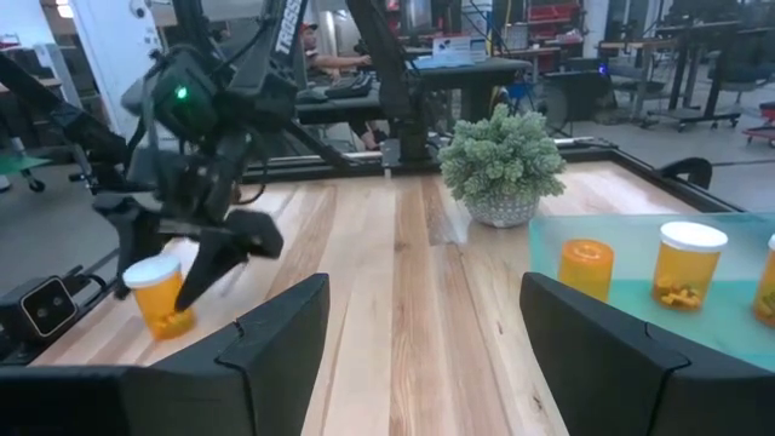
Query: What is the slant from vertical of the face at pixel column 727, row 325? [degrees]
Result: 89
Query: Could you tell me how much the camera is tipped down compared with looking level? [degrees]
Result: 24
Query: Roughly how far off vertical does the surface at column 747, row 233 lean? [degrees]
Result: 5
